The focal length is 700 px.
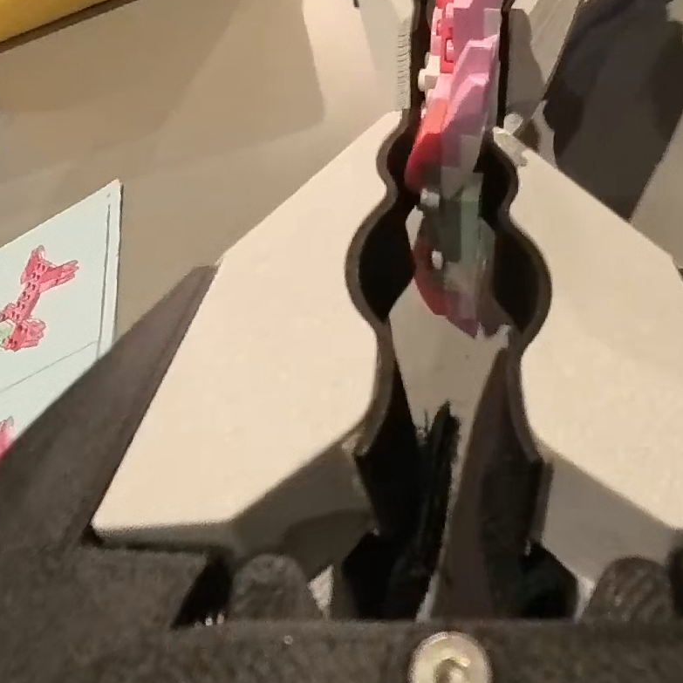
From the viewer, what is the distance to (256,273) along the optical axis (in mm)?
97

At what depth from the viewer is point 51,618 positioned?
2.68 inches

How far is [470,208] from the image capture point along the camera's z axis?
12.2 cm

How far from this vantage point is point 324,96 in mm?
310
